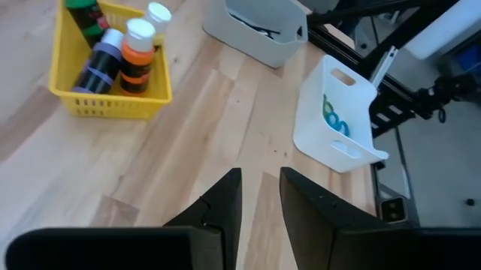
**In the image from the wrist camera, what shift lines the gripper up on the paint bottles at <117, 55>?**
Roughly 15.7cm left and 4.9cm up.

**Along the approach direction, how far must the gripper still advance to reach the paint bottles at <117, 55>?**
20.2cm forward.

